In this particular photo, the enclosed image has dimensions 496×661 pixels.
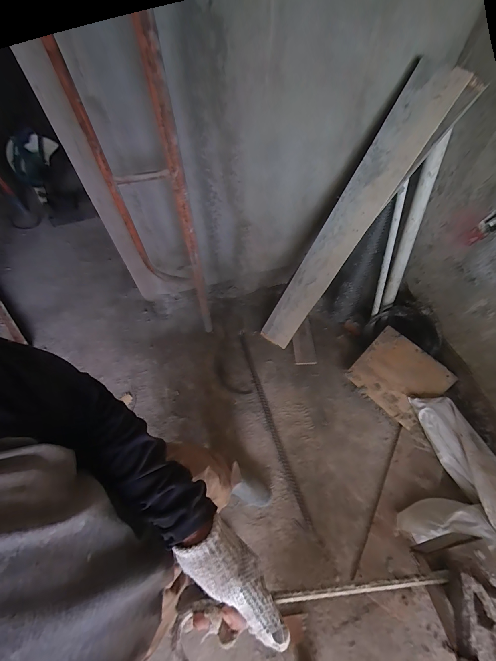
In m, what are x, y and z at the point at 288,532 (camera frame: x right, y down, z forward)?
(0.163, 0.809, 1.123)

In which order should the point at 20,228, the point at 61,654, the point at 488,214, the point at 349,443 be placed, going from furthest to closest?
the point at 20,228
the point at 349,443
the point at 488,214
the point at 61,654

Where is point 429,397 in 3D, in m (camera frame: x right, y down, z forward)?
(0.831, 0.305, 1.284)

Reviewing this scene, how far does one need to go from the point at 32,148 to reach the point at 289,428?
201.0cm

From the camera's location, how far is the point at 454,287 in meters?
1.16

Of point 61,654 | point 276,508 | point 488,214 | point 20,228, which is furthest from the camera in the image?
point 20,228

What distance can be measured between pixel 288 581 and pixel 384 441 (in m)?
0.68

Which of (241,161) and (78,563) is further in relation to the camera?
(241,161)

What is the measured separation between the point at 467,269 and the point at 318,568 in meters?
1.28

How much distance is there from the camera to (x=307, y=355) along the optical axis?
5.015 ft

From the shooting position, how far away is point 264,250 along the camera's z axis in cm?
143.4

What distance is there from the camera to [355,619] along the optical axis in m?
0.99

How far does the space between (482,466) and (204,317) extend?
139.8cm

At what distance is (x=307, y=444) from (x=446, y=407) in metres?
0.62

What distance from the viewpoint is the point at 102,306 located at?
5.532 ft

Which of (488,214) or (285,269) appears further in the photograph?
(285,269)

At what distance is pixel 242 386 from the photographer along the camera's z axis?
1.43 meters

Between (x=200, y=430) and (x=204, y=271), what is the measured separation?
78.1cm

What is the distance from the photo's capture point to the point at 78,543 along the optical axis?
8.49 inches

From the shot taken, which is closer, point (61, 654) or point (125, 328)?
point (61, 654)

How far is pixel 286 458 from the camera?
125.4 cm

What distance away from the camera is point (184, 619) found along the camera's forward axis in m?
0.30

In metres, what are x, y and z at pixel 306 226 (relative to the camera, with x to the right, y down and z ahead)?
(0.289, -0.515, 1.384)
